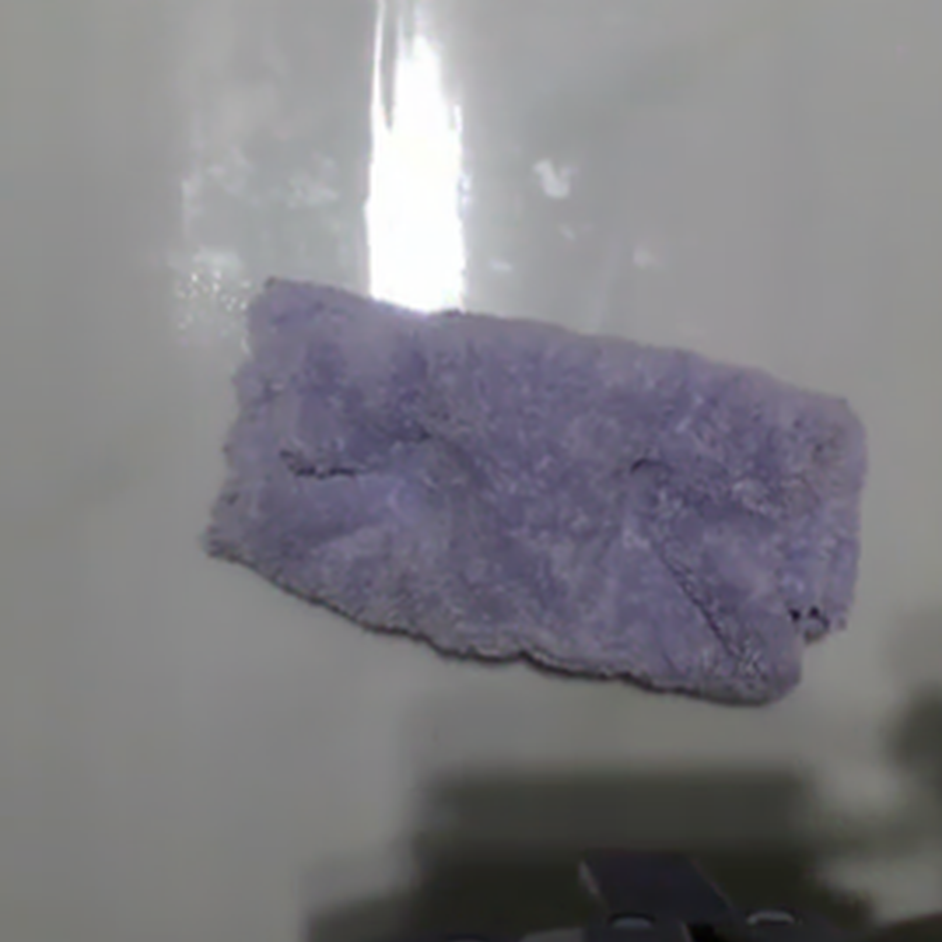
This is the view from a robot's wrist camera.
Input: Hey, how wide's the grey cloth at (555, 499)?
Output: 0.079 m
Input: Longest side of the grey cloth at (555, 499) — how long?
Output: 0.151 m
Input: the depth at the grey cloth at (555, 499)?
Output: 0.357 m
